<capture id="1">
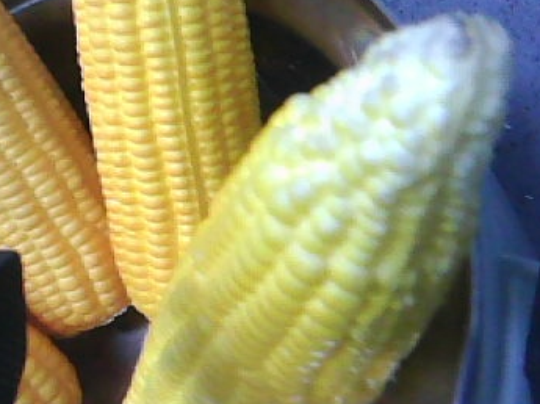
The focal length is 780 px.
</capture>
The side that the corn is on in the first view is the left.
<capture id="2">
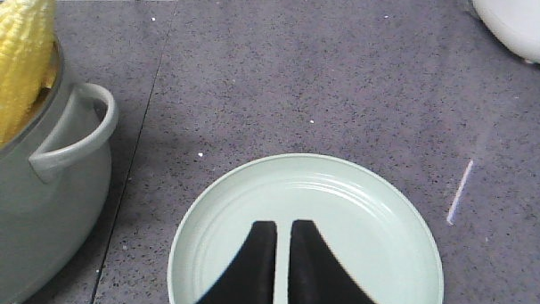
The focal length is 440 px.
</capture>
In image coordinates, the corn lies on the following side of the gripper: left.
